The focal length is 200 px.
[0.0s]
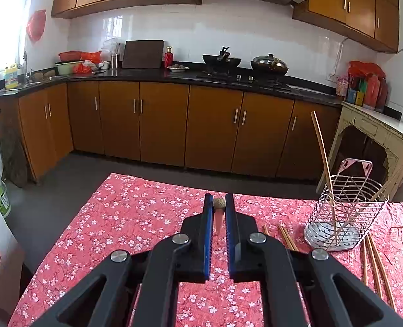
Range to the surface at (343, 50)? 1.43 meters
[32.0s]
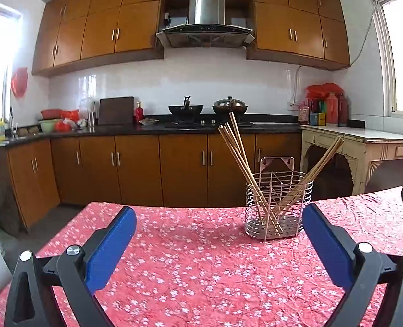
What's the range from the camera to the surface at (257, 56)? 1.74 meters
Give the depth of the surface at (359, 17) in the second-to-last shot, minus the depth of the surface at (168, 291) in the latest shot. 0.69 meters
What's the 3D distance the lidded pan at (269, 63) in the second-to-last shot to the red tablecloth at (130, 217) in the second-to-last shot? 1.45 meters
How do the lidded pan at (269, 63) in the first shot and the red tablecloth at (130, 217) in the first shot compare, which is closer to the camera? the red tablecloth
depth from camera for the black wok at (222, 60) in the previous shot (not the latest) 1.33 meters
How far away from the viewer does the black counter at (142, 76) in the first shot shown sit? 1.35 meters
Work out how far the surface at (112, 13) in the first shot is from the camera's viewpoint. 1.54 meters
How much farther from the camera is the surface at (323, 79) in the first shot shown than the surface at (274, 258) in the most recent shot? 1.29 meters
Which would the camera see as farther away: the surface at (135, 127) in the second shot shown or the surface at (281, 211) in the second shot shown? the surface at (135, 127) in the second shot shown
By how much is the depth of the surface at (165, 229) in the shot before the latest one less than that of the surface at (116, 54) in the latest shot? 1.21 meters
